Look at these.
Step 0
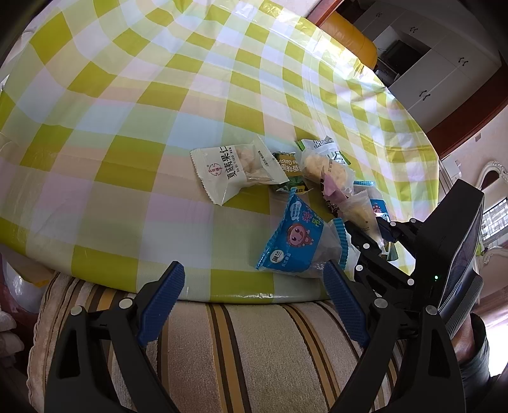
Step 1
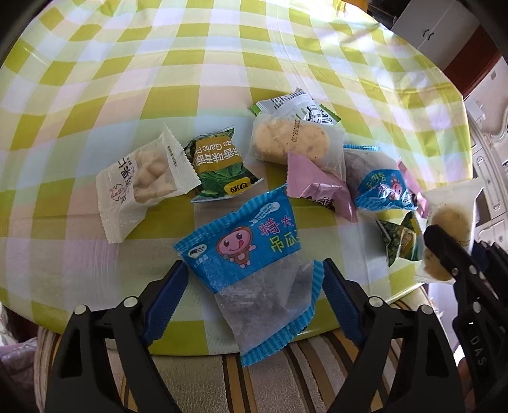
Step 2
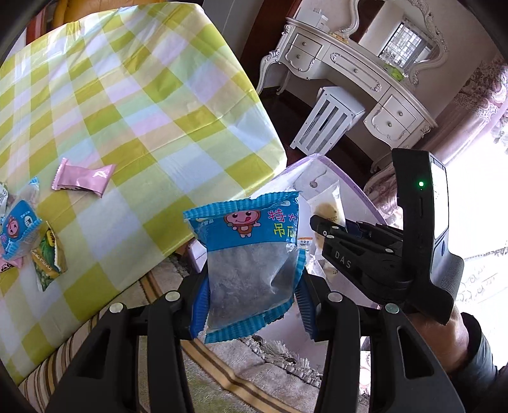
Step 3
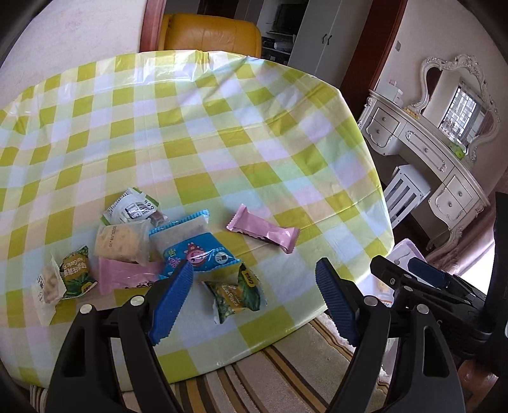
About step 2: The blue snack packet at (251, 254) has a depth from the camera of 9.8 centimetres.
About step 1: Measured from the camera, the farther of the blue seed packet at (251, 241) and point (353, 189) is point (353, 189).
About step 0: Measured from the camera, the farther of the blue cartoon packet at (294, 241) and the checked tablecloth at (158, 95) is the checked tablecloth.
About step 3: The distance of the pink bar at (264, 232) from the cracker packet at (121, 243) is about 15.9 centimetres.
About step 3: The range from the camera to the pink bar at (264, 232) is 22.8 centimetres.
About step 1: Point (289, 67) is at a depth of 23.4 centimetres.
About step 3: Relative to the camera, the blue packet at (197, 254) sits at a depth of 16.6 centimetres.
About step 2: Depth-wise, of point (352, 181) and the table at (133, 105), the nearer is the table at (133, 105).
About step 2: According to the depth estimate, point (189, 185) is 19.8 centimetres from the camera.
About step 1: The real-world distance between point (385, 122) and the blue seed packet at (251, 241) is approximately 31.5 centimetres.
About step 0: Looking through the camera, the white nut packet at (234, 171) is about 17.1 centimetres away.
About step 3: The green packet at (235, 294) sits 16.5 centimetres from the camera.
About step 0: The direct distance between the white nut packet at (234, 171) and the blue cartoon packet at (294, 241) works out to 7.9 centimetres.
